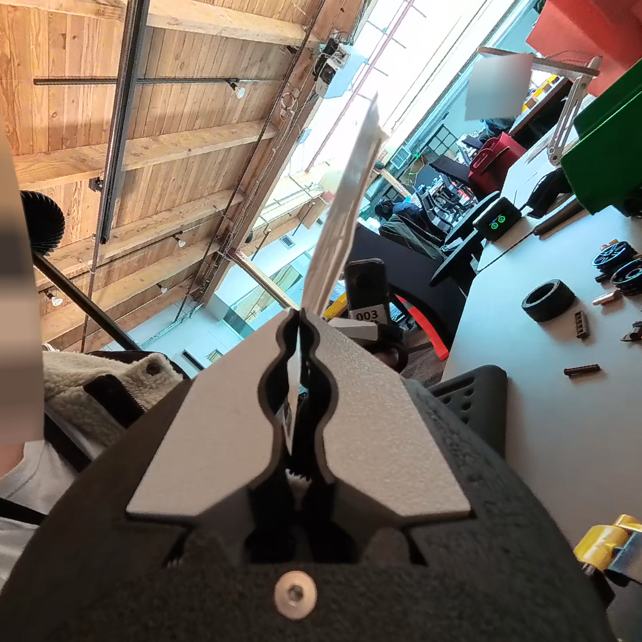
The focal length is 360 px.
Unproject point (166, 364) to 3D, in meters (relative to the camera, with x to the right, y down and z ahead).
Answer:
(-0.164, 0.049, 0.362)

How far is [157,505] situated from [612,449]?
251 mm

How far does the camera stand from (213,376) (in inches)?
3.71

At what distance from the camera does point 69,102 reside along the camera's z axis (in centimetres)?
287.4

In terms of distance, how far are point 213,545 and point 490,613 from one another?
4.1 centimetres

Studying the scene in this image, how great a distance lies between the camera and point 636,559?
0.453 feet

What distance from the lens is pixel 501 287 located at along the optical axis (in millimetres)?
567

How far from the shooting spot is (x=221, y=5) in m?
3.459

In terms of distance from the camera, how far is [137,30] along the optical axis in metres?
2.444

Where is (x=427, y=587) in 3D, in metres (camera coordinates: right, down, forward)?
(0.015, 0.038, 0.048)

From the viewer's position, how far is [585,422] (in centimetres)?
24.1

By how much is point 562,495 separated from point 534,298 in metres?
0.250

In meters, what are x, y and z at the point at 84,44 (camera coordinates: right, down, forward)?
(-1.723, -1.964, 2.652)

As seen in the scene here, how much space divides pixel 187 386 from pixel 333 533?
0.825ft

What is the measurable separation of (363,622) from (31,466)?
0.350m

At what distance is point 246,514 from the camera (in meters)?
0.066

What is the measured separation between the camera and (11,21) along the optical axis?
219.4 centimetres

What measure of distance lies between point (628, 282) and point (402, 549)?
13.63 inches
